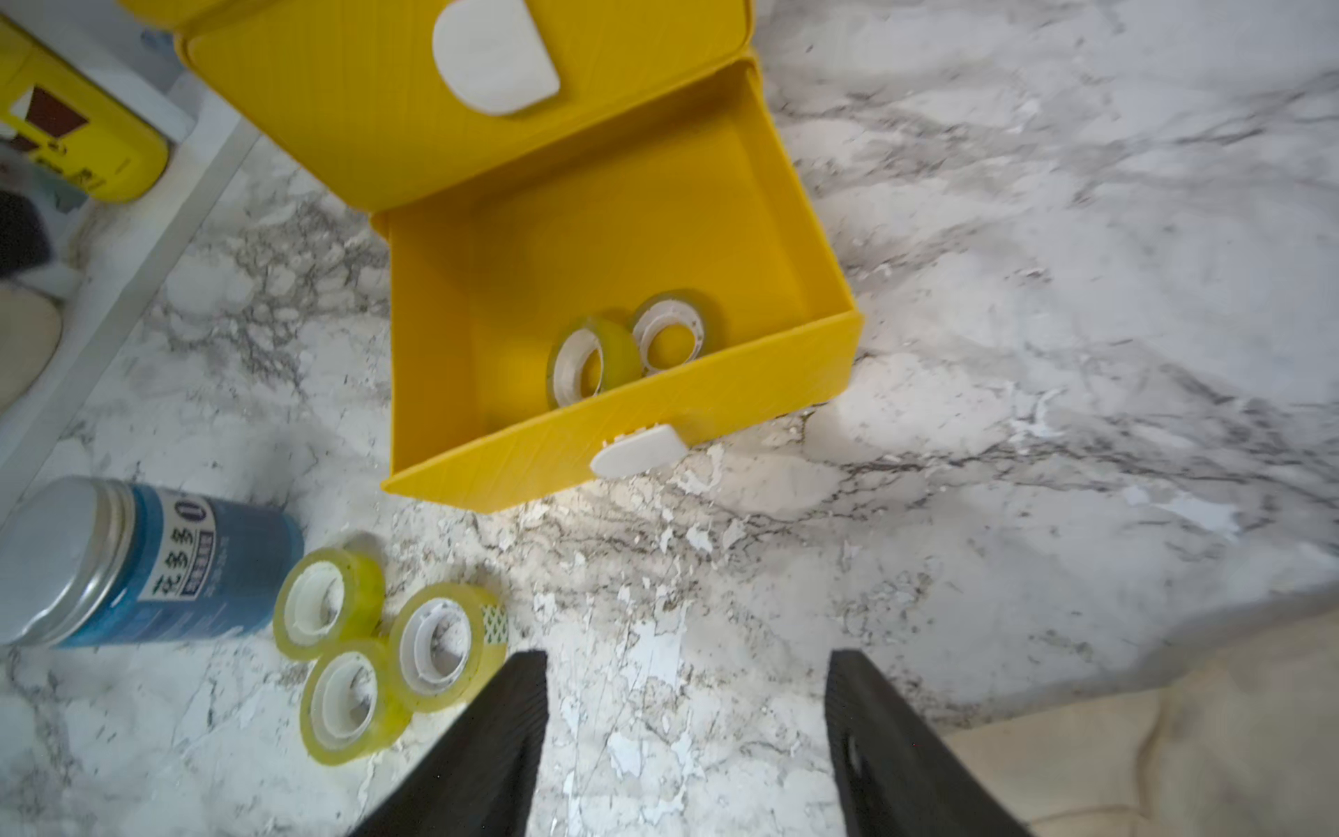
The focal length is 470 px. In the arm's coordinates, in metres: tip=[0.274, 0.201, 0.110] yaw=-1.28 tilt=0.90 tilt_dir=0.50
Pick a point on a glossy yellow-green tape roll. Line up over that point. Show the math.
Glossy yellow-green tape roll: pixel (332, 594)
Spot straight below the gripper: (737, 661)
Offset right in the picture ≈ -0.209 m
Offset up in the picture ≈ 0.024 m
Picture right, in the arm's axes = (cos(yaw), sin(yaw)) = (cos(-1.28), sin(-1.28)) = (0.287, -0.958)
Picture up, in the arm's axes = (-sin(yaw), cos(yaw)) = (0.958, 0.287)
Move = offset right × picture right + offset up × picture up = -0.209 × (0.287, -0.958) + 0.024 × (0.958, 0.287) = (-0.037, 0.207) m
Goal = tip + move = (0.274, 0.201) + (-0.037, 0.207) = (0.237, 0.408) m
Distance to move = √((-0.037)² + 0.207²) = 0.210 m
Lined up before the move (within 0.02 m)? 0.210 ≥ 0.02, so no
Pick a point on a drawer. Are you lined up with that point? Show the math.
Drawer: pixel (662, 201)
Spot straight below the gripper: (737, 661)
Offset right in the picture ≈ -0.031 m
Offset up in the picture ≈ 0.218 m
Picture right, in the arm's axes = (cos(yaw), sin(yaw)) = (cos(-1.28), sin(-1.28)) = (0.287, -0.958)
Picture up, in the arm's axes = (-sin(yaw), cos(yaw)) = (0.958, 0.287)
Move = offset right × picture right + offset up × picture up = -0.031 × (0.287, -0.958) + 0.218 × (0.958, 0.287) = (0.200, 0.092) m
Goal = tip + move = (0.274, 0.201) + (0.200, 0.092) = (0.474, 0.293) m
Distance to move = √(0.200² + 0.092²) = 0.220 m
Lined up (within 0.02 m)? 0.220 ≥ 0.02, so no
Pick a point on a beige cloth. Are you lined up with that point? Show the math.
Beige cloth: pixel (1211, 757)
Spot straight below the gripper: (737, 661)
Offset right in the picture ≈ 0.141 m
Offset up in the picture ≈ -0.021 m
Picture right, in the arm's axes = (cos(yaw), sin(yaw)) = (cos(-1.28), sin(-1.28)) = (0.287, -0.958)
Picture up, in the arm's axes = (-sin(yaw), cos(yaw)) = (0.958, 0.287)
Move = offset right × picture right + offset up × picture up = 0.141 × (0.287, -0.958) + (-0.021) × (0.958, 0.287) = (0.020, -0.141) m
Goal = tip + move = (0.274, 0.201) + (0.020, -0.141) = (0.294, 0.060) m
Distance to move = √(0.020² + (-0.141)²) = 0.142 m
Lined up (within 0.02 m)? 0.142 ≥ 0.02, so no
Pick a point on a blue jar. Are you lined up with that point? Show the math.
Blue jar: pixel (127, 562)
Spot straight below the gripper: (737, 661)
Offset right in the picture ≈ -0.237 m
Offset up in the picture ≈ 0.030 m
Picture right, in the arm's axes = (cos(yaw), sin(yaw)) = (cos(-1.28), sin(-1.28)) = (0.287, -0.958)
Picture up, in the arm's axes = (-sin(yaw), cos(yaw)) = (0.958, 0.287)
Move = offset right × picture right + offset up × picture up = -0.237 × (0.287, -0.958) + 0.030 × (0.958, 0.287) = (-0.039, 0.236) m
Goal = tip + move = (0.274, 0.201) + (-0.039, 0.236) = (0.235, 0.437) m
Distance to move = √((-0.039)² + 0.236²) = 0.239 m
Lined up (within 0.02 m)? 0.239 ≥ 0.02, so no
